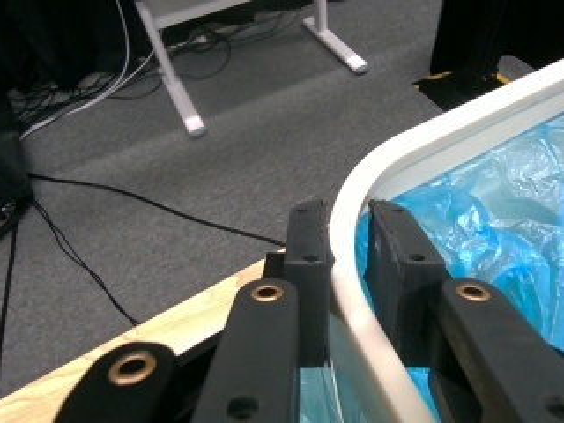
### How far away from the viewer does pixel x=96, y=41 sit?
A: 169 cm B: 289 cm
A

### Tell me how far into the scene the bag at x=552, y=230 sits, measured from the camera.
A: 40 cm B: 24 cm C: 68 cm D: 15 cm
D

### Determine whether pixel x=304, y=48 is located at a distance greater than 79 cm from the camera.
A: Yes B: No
A

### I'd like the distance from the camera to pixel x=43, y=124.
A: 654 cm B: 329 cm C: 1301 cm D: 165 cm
D

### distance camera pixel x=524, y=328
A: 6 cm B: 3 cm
A

